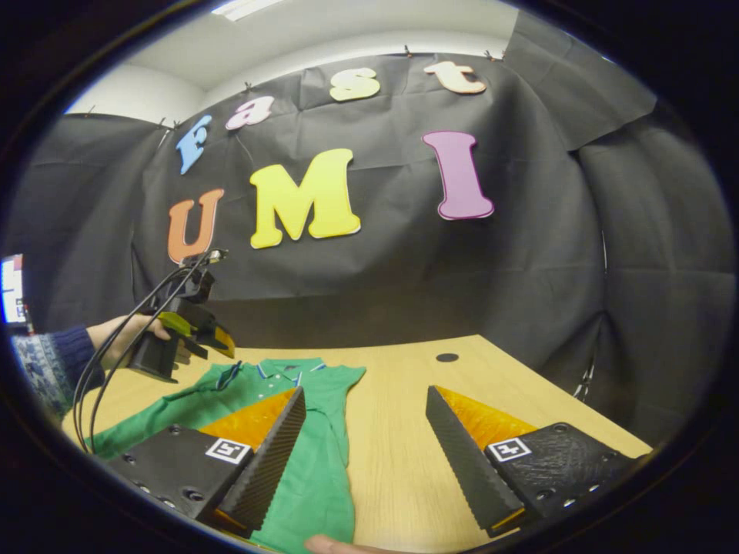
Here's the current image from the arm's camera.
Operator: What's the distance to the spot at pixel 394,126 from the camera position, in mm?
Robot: 671 mm or so.
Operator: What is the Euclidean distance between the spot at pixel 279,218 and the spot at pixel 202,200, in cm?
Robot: I get 40.9 cm.
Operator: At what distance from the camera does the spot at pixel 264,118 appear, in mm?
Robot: The spot at pixel 264,118 sits about 759 mm away.
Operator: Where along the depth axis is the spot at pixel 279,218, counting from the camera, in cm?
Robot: The camera is 71.2 cm from the spot at pixel 279,218.
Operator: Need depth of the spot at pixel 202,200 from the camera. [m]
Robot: The spot at pixel 202,200 sits about 0.772 m away.
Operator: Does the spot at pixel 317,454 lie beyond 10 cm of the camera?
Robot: yep
